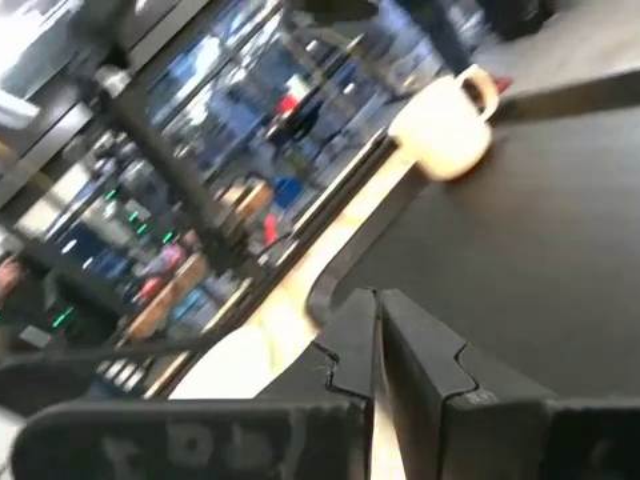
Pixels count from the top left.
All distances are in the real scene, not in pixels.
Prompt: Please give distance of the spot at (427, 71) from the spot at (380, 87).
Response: 53 cm

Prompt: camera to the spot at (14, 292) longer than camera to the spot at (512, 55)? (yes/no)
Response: No

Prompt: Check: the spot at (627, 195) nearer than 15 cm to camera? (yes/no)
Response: No

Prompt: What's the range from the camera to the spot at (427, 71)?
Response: 453 cm

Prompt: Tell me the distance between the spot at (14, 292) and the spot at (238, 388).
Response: 177 cm

